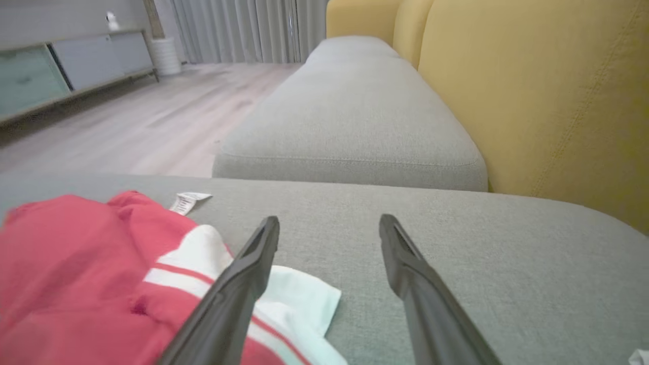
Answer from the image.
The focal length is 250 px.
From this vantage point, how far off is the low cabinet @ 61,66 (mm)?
It's 1612 mm away.
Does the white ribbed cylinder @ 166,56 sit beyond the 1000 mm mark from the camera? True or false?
true
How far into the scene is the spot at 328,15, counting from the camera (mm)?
Maybe 2306 mm.
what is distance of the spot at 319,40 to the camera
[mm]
3062 mm from the camera.
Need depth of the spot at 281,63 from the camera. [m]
Estimated at 3.218 m.
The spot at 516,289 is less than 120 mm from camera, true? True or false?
false
